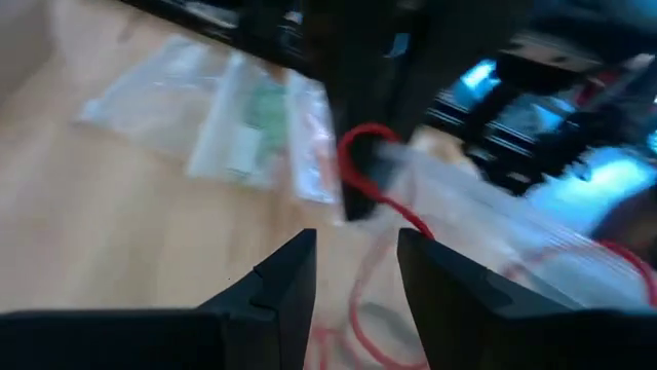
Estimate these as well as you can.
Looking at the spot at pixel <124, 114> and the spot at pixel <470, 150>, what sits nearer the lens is the spot at pixel <124, 114>.
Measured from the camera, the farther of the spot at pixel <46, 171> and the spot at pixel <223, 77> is the spot at pixel <223, 77>.
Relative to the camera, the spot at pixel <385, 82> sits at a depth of 10.9 centimeters.
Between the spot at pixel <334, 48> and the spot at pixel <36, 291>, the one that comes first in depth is the spot at pixel <334, 48>.
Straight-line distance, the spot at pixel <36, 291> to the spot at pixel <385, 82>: 21.0 centimeters.
